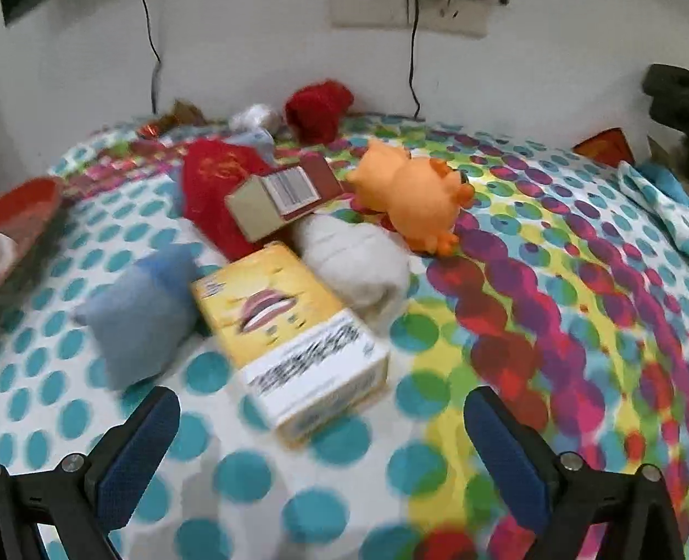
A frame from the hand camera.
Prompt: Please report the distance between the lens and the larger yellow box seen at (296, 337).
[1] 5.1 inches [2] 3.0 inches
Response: [1] 5.1 inches

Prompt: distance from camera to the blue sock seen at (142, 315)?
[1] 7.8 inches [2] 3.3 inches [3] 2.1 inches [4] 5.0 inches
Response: [4] 5.0 inches

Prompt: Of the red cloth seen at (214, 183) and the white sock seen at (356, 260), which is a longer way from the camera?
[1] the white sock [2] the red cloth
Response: [2] the red cloth

